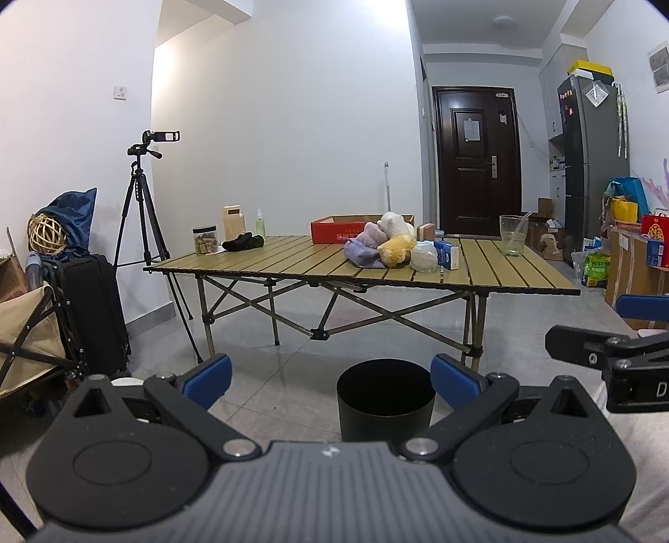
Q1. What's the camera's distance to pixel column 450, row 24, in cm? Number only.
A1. 268

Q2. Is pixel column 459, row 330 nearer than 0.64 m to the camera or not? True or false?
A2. false

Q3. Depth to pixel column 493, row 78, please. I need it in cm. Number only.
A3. 331

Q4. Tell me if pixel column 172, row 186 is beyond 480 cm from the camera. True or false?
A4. false

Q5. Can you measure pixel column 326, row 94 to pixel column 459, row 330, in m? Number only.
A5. 1.92

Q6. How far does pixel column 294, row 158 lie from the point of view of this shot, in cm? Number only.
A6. 235

